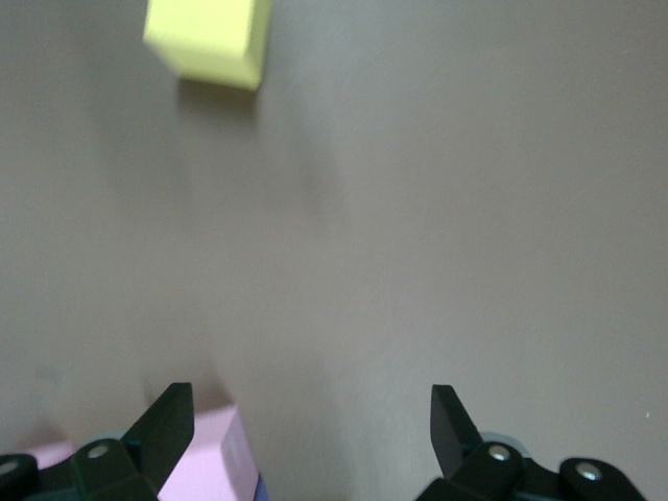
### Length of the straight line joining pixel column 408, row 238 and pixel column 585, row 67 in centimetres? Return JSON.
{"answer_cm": 19.4}

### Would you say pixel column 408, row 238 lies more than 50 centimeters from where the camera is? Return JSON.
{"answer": false}

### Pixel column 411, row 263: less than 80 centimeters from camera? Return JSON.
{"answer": true}

